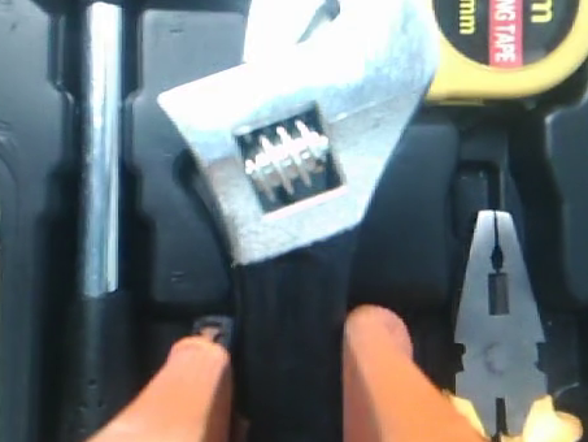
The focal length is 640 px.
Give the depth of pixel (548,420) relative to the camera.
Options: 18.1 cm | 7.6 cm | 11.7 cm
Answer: 18.1 cm
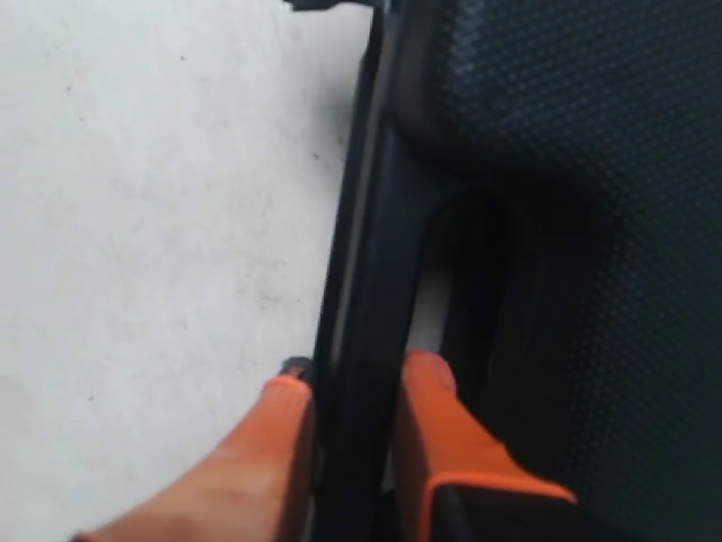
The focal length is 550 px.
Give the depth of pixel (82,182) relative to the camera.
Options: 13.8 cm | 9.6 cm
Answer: 13.8 cm
